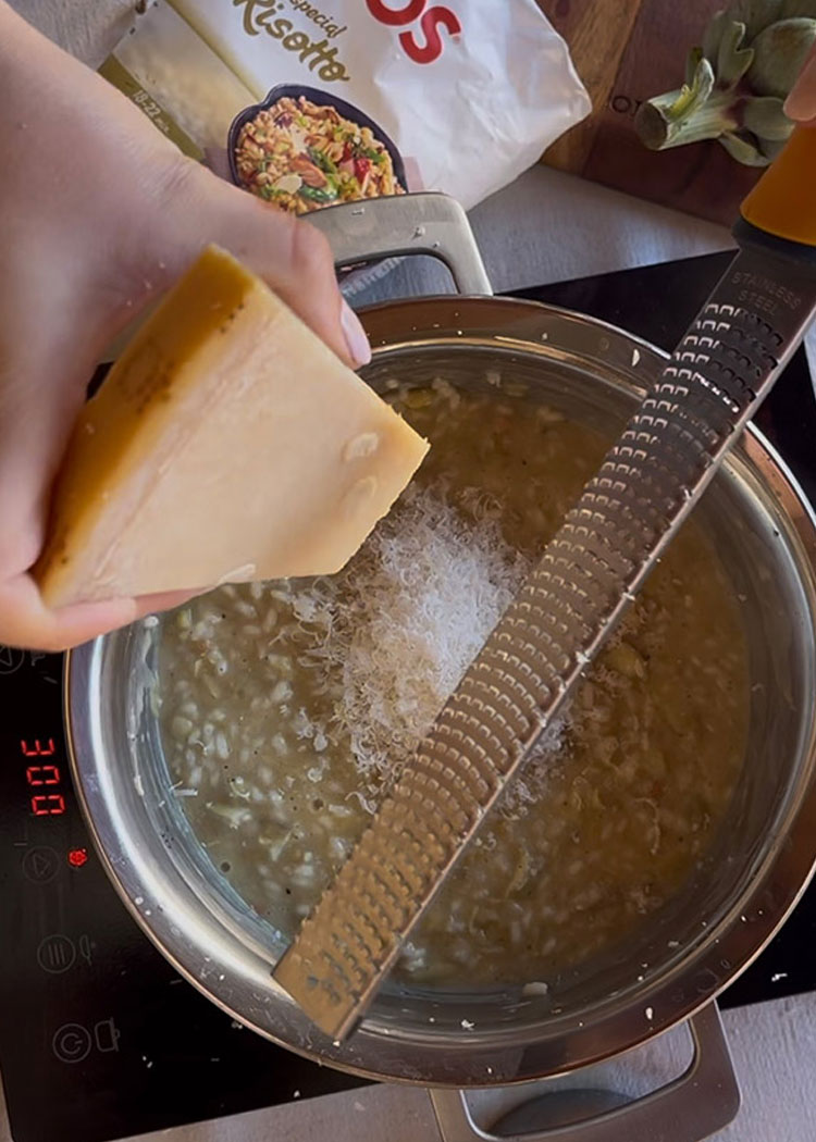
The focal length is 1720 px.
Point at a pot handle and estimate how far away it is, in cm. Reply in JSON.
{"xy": [406, 234], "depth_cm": 60.1}
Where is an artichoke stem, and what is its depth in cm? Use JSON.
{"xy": [683, 124], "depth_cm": 63.6}
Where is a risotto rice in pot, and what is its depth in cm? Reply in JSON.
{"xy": [397, 659], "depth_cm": 62.6}
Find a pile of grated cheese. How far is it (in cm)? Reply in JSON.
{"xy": [410, 621], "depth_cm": 62.6}
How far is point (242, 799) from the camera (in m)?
0.630
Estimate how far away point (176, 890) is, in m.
0.596
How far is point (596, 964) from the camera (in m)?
0.617
